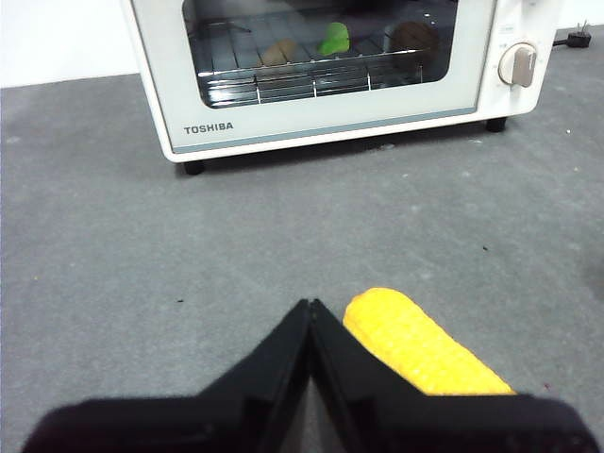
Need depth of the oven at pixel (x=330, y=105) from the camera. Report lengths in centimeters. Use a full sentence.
The oven at pixel (x=330, y=105) appears at a camera distance of 38.6 cm.
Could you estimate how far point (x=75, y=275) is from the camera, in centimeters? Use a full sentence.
The range from the camera to point (x=75, y=275) is 31.1 cm.
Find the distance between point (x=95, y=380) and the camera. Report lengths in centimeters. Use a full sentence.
From the viewpoint of this photo, point (x=95, y=380) is 24.1 cm away.
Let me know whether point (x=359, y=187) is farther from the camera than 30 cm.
Yes
